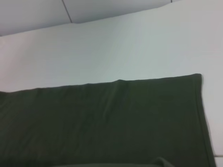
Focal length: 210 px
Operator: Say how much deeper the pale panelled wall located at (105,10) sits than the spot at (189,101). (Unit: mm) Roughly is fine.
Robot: 409 millimeters
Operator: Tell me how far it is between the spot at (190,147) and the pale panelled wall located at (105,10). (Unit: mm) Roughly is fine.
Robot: 621 millimeters
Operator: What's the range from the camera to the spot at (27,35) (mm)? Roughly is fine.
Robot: 880 millimeters
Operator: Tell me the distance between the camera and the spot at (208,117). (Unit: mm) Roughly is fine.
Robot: 350 millimeters
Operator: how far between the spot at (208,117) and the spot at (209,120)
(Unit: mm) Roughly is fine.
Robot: 6 millimeters
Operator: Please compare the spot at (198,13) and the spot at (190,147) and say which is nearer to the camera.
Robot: the spot at (190,147)
